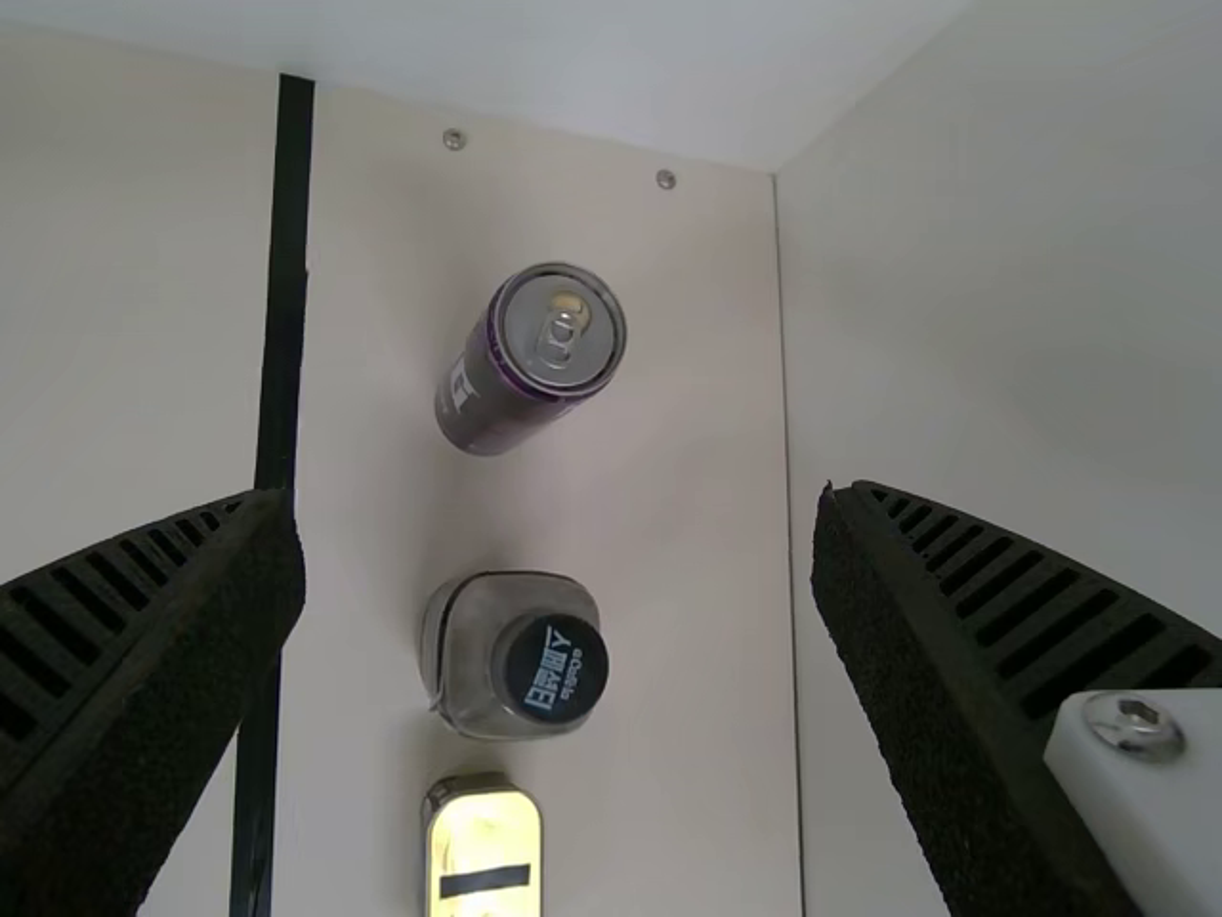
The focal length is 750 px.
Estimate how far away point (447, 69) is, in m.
0.420
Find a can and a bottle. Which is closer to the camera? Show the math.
Can: at (545, 344), depth: about 29.2 cm
Bottle: at (516, 663), depth: about 25.6 cm
Depths: 25.6 < 29.2
Closer: bottle
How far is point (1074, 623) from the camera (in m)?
0.077
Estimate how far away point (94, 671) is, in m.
0.073
